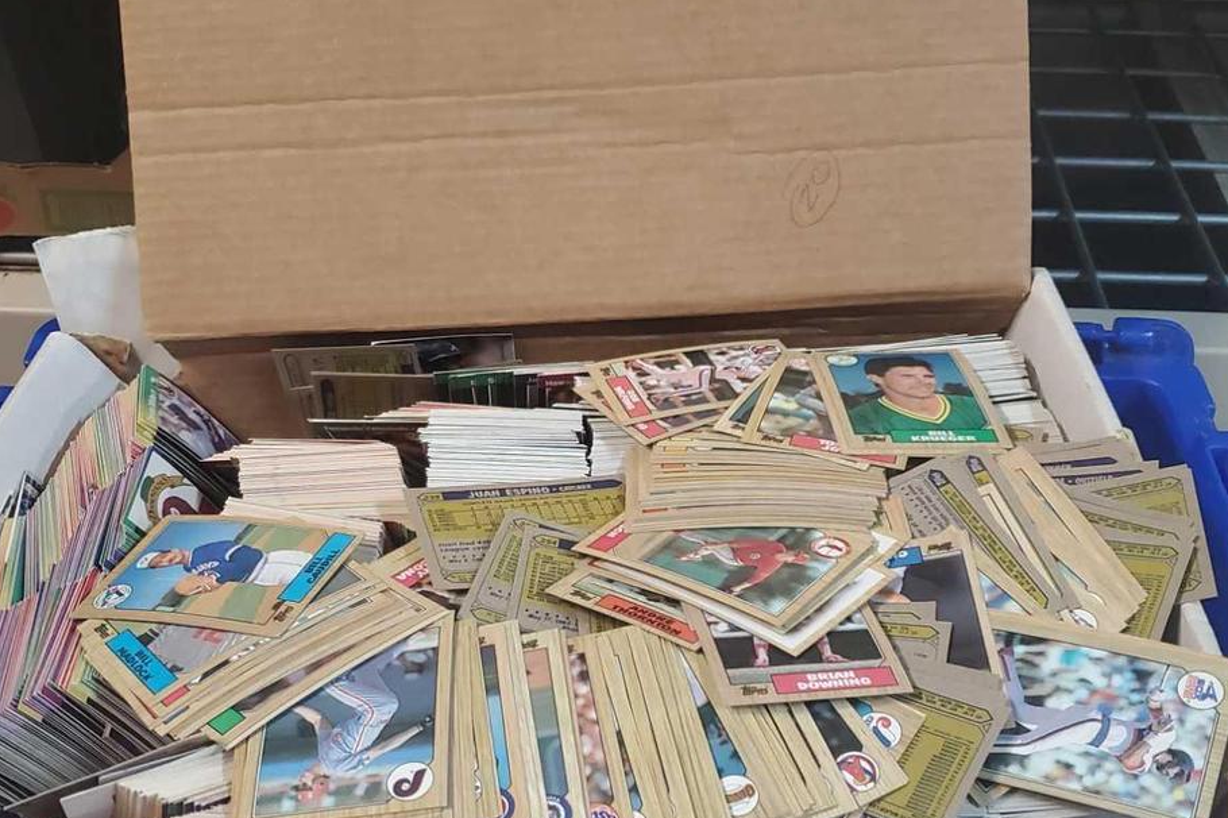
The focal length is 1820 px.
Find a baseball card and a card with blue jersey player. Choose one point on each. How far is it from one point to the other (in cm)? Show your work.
Baseball card: pixel (906, 401), depth ≈ 67.3 cm
Card with blue jersey player: pixel (221, 574), depth ≈ 62.5 cm
Difference in the image plane ≈ 25.0 cm
Depth difference = 67.3 − 62.5 = 4.8 cm
Distance = √(difference in the image plane² + depth difference²) = √(25.0² + 4.8²) = 25.5 cm
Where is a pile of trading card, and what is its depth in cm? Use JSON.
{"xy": [595, 639], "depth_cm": 59.6}
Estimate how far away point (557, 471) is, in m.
0.668
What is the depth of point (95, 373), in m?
0.692
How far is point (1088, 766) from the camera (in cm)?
55.4
